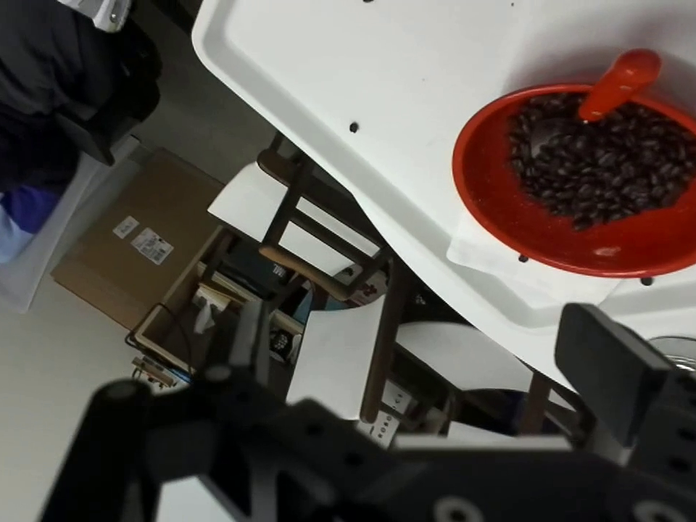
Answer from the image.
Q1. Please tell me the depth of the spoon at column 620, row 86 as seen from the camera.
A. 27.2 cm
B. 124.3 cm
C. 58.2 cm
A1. A

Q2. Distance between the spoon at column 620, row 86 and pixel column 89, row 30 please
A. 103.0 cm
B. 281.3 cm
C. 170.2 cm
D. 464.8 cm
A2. A

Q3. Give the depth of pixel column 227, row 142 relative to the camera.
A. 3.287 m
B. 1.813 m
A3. B

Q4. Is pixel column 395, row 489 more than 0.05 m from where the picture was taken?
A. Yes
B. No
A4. A

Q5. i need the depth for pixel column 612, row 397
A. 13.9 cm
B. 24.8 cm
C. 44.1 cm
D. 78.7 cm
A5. A

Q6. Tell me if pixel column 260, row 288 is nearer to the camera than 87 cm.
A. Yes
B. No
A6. B

